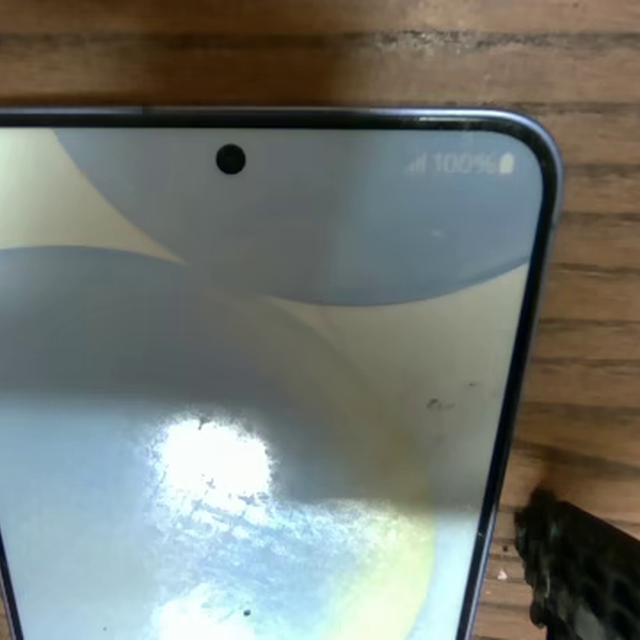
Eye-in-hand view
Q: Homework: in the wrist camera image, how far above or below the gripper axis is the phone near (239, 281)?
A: Up 4.3 centimeters
